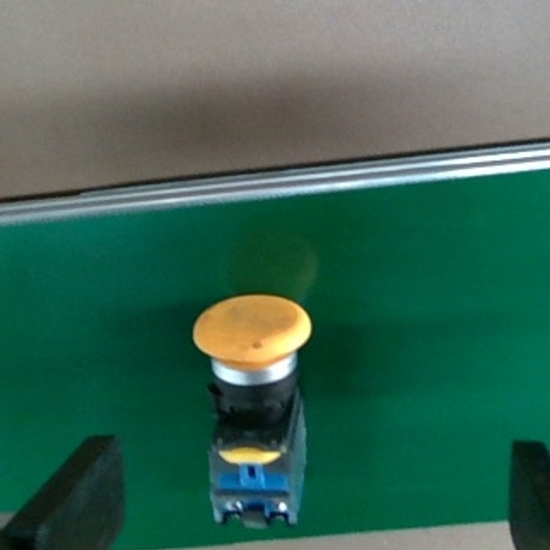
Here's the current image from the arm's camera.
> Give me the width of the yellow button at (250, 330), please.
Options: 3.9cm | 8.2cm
3.9cm
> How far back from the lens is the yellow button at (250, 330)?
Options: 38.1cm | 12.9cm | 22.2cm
22.2cm
